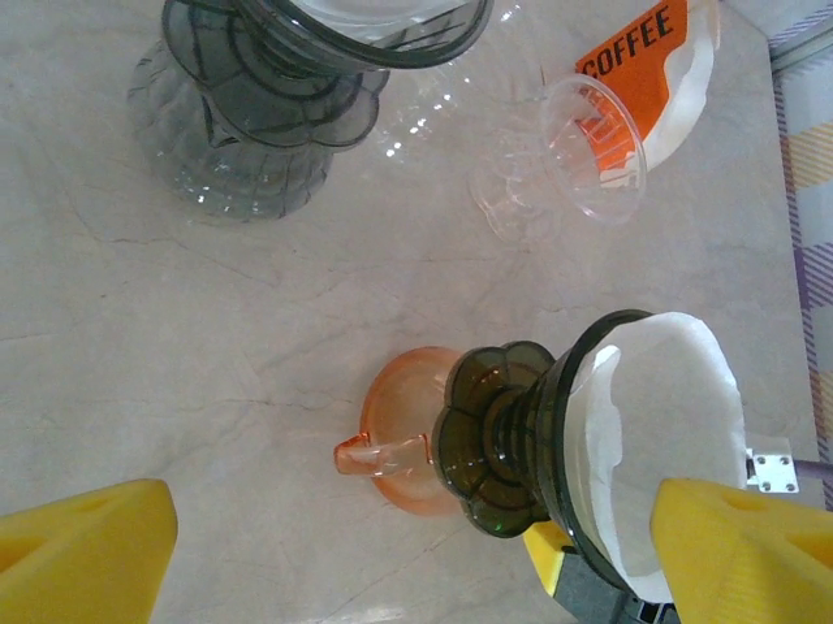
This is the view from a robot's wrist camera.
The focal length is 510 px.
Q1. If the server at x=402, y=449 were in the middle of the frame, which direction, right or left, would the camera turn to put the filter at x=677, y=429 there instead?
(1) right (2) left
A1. (1) right

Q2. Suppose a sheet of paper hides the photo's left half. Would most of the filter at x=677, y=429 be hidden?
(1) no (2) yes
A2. (1) no

